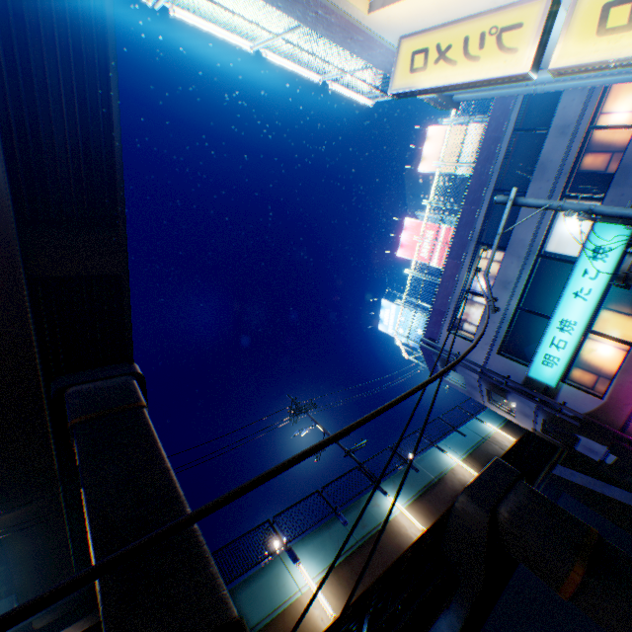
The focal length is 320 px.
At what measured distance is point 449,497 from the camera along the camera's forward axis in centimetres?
1485

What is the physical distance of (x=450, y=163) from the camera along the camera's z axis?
1819 cm

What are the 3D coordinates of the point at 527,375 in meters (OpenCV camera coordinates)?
(10.79, 3.04, 16.09)

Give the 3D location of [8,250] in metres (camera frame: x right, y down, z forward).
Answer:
(-12.71, -2.71, 13.05)

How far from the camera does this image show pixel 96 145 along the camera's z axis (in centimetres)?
1498

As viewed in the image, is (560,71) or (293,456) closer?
(293,456)

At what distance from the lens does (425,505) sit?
46.7ft

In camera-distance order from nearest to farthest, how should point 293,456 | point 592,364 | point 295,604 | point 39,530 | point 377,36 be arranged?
1. point 293,456
2. point 377,36
3. point 295,604
4. point 592,364
5. point 39,530

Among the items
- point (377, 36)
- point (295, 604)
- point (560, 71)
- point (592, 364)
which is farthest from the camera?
point (592, 364)

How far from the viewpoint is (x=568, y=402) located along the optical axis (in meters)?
15.0

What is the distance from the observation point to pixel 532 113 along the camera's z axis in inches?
605

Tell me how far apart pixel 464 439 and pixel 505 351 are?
584cm

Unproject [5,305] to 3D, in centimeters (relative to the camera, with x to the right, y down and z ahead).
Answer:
(-1340, -45, 1363)

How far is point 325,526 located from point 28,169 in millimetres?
19609

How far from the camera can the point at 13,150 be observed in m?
13.2

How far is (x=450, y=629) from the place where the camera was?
1545 centimetres

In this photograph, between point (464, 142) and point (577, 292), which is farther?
point (464, 142)

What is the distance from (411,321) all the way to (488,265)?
13.6 m

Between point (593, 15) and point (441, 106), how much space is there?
13.7 feet

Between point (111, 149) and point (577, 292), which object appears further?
point (111, 149)

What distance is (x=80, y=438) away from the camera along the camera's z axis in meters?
13.9

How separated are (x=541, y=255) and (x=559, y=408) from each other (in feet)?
24.4

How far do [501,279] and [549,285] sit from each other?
2.10 meters
